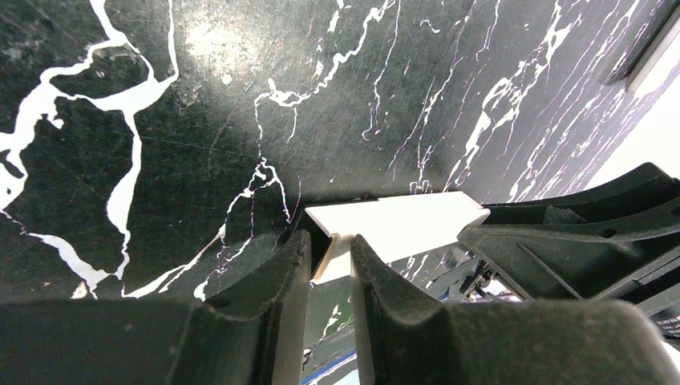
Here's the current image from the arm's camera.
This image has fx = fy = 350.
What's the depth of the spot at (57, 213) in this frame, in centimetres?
9.2 centimetres

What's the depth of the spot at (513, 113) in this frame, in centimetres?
23.2 centimetres

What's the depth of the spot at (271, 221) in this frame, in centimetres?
14.8 centimetres

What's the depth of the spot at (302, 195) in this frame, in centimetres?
15.0 centimetres

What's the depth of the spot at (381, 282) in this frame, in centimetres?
8.9 centimetres

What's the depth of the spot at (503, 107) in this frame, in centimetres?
21.8 centimetres

